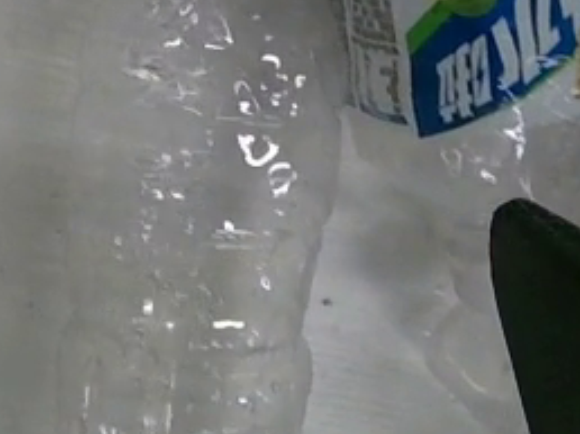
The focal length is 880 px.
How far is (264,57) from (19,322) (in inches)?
3.82

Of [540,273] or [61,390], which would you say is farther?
[61,390]

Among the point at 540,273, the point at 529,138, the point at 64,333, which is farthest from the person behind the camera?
the point at 64,333

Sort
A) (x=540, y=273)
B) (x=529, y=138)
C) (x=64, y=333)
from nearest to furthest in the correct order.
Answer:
(x=540, y=273) → (x=529, y=138) → (x=64, y=333)

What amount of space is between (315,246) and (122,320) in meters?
0.059

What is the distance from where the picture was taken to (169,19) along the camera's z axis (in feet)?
0.735

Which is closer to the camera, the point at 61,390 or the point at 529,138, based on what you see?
the point at 529,138

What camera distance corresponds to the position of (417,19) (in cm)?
18.5

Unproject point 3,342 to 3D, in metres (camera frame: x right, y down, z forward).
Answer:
(-0.077, 0.034, 0.238)

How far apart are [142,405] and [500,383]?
114 millimetres

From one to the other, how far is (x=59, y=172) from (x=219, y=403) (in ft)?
0.280

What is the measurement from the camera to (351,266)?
26.5 cm

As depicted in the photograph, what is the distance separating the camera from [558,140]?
197mm

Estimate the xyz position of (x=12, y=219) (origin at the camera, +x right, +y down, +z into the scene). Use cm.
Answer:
(-7.2, 0.0, 22.8)

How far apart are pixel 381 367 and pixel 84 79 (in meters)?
0.128

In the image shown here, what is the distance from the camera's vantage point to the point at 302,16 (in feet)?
0.767

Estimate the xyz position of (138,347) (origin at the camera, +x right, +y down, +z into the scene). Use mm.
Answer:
(-43, 36, 251)

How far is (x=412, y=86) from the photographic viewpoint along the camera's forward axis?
0.631ft

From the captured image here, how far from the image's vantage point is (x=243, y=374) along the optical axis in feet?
0.868

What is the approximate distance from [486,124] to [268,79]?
0.230ft

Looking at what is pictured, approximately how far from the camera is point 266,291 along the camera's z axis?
0.258m

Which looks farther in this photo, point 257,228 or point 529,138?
point 257,228

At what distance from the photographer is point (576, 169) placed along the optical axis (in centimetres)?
20.7
